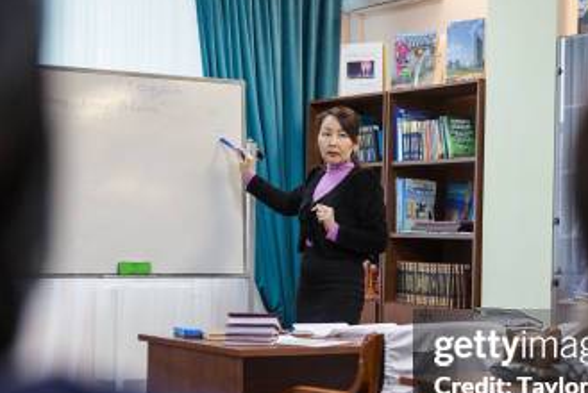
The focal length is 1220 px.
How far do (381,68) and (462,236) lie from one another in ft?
4.53

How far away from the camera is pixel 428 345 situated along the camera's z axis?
427cm

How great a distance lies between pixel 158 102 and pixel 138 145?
0.25 m

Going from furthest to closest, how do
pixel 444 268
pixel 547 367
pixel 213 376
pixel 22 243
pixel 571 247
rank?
pixel 444 268
pixel 571 247
pixel 213 376
pixel 547 367
pixel 22 243

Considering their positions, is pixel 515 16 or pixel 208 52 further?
pixel 208 52

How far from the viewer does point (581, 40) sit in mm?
5806

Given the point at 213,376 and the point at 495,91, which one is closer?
the point at 213,376

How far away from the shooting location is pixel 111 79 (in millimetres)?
6320

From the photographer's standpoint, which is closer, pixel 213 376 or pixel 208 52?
pixel 213 376

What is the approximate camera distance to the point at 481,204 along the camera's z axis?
659 cm

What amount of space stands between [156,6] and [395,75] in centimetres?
152

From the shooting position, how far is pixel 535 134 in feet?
19.7

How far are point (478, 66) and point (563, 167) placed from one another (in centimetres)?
119

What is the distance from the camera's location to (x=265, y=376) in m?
4.57

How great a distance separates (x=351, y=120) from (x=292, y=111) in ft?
7.14

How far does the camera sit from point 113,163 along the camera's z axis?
6320 mm

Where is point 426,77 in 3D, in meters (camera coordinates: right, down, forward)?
(0.79, -0.71, 7.35)

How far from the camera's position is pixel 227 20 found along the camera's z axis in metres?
7.60

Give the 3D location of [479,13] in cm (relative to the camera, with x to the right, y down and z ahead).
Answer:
(110, -108, 725)

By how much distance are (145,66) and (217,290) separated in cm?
149

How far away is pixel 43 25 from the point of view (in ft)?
1.88

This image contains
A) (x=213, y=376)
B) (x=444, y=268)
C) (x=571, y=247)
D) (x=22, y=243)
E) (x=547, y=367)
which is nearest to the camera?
(x=22, y=243)

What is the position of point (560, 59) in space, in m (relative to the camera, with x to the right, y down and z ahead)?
(1.28, -0.66, 5.91)
